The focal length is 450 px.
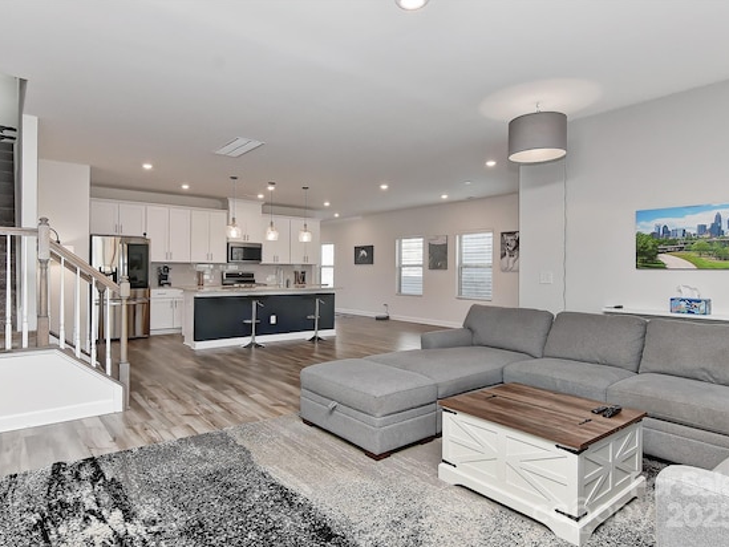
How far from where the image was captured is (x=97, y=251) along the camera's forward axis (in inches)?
269

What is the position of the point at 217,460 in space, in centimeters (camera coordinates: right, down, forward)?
(-93, 117, 277)

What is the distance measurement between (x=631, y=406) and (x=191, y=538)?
2649 mm

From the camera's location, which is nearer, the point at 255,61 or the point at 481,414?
the point at 481,414

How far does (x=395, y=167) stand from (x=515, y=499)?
192 inches

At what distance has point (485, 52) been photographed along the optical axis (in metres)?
3.06

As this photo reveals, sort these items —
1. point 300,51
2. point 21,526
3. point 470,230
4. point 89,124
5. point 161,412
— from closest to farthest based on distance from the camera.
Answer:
1. point 21,526
2. point 300,51
3. point 161,412
4. point 89,124
5. point 470,230

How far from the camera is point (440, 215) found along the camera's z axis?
32.3ft

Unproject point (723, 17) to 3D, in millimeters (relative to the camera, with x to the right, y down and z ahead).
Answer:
(2060, -1473, 2686)

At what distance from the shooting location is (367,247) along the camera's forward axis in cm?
1149

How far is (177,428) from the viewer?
331cm

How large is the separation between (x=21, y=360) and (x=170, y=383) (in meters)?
1.53

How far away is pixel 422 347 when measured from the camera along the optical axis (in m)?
4.41

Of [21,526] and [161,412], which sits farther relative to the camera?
[161,412]

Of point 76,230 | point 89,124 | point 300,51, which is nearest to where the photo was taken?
point 300,51

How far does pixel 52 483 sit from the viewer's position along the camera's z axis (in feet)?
7.88

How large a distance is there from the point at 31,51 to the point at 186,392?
303 centimetres

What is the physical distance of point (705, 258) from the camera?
3.72m

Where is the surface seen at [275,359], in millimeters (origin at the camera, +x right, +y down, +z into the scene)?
(-1194, 1144, 5932)

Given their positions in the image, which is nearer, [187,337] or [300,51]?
[300,51]

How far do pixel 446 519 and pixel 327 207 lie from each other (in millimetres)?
8701

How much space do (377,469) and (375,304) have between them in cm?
860

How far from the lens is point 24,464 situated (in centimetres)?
265
